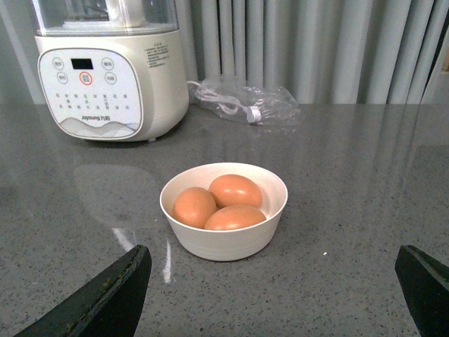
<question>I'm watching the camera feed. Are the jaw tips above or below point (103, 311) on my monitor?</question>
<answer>In the picture, the jaw tips are above point (103, 311).</answer>
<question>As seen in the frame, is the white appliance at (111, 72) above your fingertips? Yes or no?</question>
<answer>Yes.</answer>
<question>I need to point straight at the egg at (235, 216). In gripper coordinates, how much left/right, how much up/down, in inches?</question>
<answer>It's 0.6 in to the left and 3.2 in down in the gripper's frame.</answer>
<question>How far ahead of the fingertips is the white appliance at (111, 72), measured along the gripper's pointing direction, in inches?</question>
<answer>Estimated 14.2 in.</answer>
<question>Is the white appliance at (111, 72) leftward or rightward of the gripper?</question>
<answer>I'm going with left.</answer>
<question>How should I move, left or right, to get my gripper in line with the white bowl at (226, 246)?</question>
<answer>Left, no doubt.</answer>
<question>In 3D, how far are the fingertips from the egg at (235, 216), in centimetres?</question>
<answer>I'd put it at 15.6 cm.</answer>
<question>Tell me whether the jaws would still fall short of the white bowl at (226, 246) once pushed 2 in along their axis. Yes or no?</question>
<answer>yes</answer>
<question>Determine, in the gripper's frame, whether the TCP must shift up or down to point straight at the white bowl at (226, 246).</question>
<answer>Move the gripper down.</answer>
